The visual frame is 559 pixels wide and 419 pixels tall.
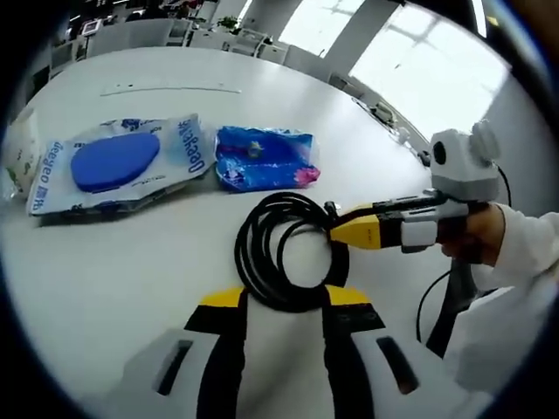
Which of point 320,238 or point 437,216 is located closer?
point 437,216

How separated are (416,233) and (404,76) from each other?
99.29 inches

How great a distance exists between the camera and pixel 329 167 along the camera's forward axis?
283mm

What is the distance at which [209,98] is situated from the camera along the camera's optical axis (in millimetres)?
258

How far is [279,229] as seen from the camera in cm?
17.0

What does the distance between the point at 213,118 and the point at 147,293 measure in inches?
9.14

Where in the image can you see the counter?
(106, 263)

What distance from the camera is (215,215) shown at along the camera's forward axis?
14.8 cm

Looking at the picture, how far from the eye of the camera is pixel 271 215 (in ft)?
0.539

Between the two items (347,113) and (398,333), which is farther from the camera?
(347,113)

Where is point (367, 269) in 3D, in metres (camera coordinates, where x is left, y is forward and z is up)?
(-0.095, 0.190, -0.071)

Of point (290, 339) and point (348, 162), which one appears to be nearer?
point (290, 339)

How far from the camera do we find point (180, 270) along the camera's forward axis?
109 millimetres

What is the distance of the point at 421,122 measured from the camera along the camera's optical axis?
5.020 ft

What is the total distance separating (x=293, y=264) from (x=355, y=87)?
7.725 feet

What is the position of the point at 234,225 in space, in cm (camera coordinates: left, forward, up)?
(4.3, 15.1, -1.5)

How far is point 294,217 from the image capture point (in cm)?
18.5

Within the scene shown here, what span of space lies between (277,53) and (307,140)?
3184 mm
